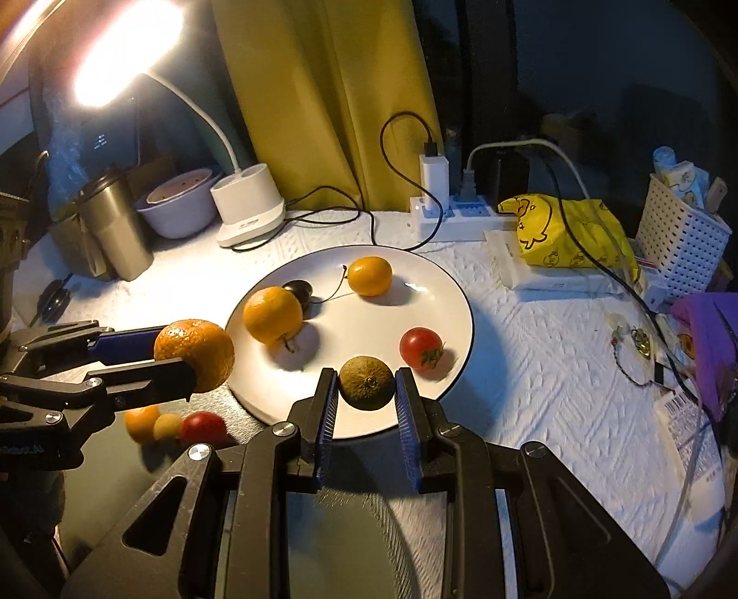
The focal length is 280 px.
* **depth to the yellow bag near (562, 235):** 18.7 cm
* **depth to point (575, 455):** 11.9 cm
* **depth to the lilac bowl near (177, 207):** 31.9 cm
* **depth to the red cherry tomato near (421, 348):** 16.4 cm
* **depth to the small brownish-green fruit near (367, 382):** 11.1 cm
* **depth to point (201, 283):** 29.1 cm
